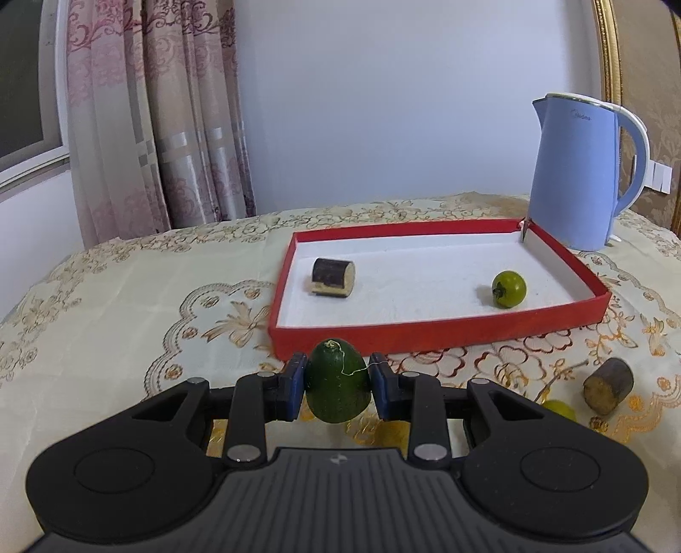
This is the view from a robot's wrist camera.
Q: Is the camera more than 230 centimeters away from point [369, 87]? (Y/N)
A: N.
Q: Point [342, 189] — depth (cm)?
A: Approximately 116.0 centimeters.
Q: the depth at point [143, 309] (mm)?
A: The depth is 318 millimeters.
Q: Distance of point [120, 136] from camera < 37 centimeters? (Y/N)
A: N.
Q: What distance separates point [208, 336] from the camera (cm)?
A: 27.4 centimeters from the camera.
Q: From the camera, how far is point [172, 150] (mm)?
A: I'd say 714 millimeters.
